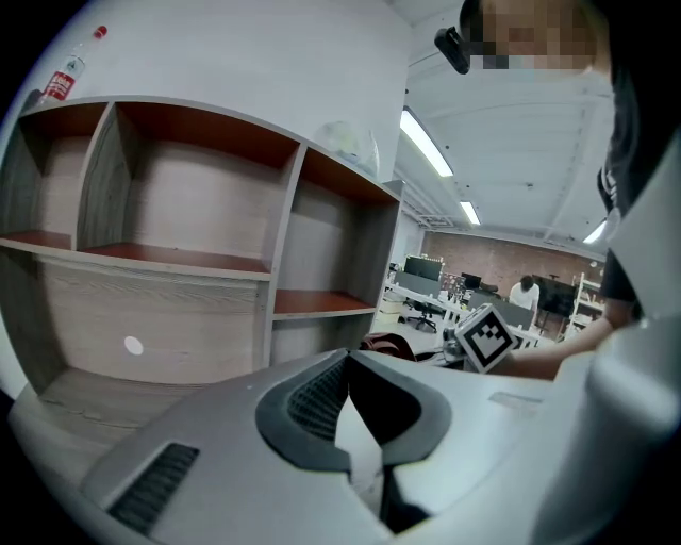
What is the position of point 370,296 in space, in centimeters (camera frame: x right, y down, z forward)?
(7.2, 6.6, 41.6)

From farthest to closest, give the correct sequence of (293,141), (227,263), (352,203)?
1. (352,203)
2. (227,263)
3. (293,141)

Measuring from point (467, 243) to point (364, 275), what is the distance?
189.37 inches

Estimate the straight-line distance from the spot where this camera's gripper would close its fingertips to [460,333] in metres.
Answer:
0.15

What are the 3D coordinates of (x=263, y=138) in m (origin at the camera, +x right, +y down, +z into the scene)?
(-0.127, -0.210, 0.197)

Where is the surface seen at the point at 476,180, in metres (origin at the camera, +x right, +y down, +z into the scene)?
(2.329, -1.601, 2.124)

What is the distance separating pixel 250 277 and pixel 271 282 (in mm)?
33

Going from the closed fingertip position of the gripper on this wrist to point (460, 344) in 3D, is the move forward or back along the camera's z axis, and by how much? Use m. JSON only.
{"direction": "forward", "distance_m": 0.058}

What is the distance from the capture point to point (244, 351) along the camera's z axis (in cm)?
34.5

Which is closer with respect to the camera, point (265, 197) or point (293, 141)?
point (293, 141)

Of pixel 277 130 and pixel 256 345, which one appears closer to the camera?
pixel 277 130

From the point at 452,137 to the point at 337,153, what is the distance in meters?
2.48

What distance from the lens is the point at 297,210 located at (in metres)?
0.36

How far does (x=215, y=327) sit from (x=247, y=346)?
0.307ft

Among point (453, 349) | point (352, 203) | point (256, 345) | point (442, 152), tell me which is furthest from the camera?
point (442, 152)

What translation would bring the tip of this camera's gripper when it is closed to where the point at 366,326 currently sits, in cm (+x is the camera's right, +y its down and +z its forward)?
(5.4, 9.3, 30.5)

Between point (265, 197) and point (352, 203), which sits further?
point (352, 203)

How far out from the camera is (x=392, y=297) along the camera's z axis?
9.756 feet

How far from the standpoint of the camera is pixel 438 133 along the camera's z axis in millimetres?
1543

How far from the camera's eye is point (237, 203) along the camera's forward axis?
281mm

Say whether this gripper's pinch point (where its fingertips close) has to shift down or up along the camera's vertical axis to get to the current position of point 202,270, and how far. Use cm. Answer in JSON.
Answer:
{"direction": "up", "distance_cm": 5.4}

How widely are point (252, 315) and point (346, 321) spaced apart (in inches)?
10.45

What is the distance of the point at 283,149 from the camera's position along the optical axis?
0.23 m

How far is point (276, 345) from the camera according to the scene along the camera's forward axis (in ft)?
1.30

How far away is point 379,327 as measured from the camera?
265.3 cm

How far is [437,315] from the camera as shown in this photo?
3.13 metres

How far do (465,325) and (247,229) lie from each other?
1.361ft
